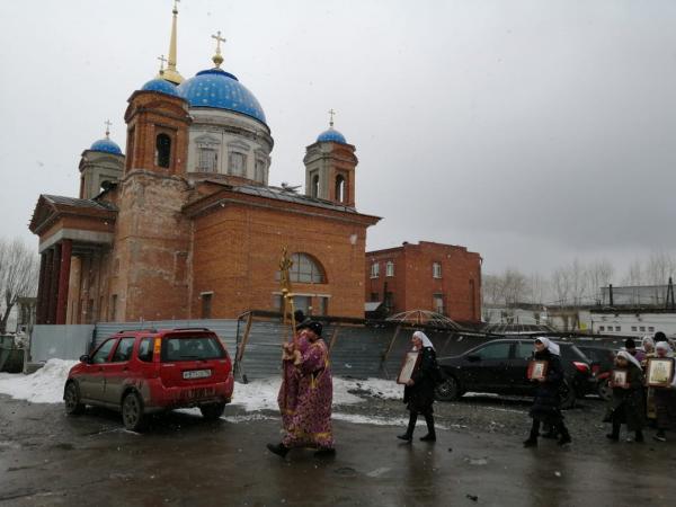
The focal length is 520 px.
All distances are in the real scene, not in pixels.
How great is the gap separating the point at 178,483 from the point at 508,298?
6852 centimetres

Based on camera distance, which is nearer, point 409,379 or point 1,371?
point 409,379

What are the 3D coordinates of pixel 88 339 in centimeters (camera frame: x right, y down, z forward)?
(-885, 306, 1855)

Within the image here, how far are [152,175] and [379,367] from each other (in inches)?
572

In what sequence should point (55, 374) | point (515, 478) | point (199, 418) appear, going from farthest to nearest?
point (55, 374), point (199, 418), point (515, 478)

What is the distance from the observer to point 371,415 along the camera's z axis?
10305 millimetres

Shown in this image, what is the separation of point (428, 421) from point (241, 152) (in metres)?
24.5

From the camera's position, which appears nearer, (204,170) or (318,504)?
(318,504)

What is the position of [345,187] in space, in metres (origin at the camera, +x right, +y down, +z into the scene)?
(0.44, -3.97, 31.47)

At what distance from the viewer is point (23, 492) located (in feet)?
17.5

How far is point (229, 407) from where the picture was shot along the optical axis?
11.0 meters

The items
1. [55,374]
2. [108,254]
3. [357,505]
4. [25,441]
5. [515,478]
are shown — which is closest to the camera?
[357,505]

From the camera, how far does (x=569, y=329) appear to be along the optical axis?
159 ft

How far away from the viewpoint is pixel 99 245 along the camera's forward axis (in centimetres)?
2625

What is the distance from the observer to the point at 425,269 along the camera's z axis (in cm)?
4556

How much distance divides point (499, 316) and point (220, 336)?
5648 cm

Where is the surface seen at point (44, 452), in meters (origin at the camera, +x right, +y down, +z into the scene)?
(-4.01, 2.72, 7.15)

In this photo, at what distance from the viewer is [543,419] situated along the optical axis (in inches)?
305

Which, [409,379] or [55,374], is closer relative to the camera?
[409,379]

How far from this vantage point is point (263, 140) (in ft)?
103

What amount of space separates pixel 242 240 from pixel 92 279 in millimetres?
11531

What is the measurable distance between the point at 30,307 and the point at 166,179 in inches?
1589

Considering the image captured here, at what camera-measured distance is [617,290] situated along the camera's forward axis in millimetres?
51938
